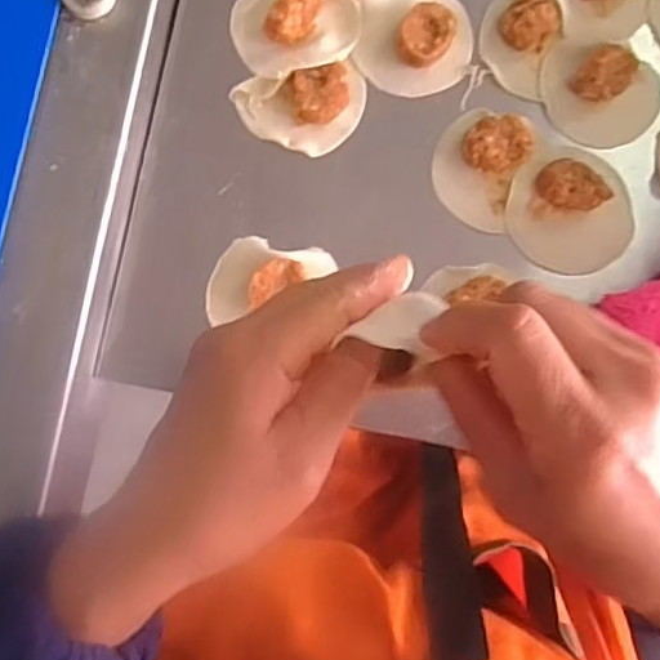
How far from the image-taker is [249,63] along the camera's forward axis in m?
0.472

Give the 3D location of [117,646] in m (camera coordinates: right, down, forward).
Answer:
(-0.075, 0.109, 0.266)

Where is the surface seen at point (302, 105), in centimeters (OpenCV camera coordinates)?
(-1.9, -14.4, 45.7)

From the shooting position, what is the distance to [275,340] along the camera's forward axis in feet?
0.831

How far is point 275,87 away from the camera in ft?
1.520

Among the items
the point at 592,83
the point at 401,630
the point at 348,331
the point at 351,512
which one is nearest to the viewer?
the point at 348,331

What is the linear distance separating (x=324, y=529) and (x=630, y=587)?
30.0 cm

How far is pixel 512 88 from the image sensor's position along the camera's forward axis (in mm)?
492

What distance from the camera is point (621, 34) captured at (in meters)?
0.496

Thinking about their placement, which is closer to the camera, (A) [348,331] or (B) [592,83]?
(A) [348,331]

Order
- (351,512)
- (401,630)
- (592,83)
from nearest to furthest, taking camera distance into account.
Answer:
(401,630) < (592,83) < (351,512)

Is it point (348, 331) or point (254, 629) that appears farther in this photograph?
point (254, 629)

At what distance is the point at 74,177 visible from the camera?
16.34 inches

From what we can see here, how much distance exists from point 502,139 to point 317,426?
0.291 meters

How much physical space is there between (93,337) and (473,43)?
0.315 m

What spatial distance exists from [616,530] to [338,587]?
0.231 meters

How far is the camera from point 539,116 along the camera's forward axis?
495 millimetres

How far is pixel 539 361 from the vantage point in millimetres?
224

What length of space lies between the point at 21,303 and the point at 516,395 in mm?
295

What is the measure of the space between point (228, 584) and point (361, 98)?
31.1 cm

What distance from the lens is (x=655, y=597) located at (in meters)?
0.254

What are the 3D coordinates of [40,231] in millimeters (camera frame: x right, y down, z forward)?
(-167, -58, 413)

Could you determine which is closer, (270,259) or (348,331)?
(348,331)
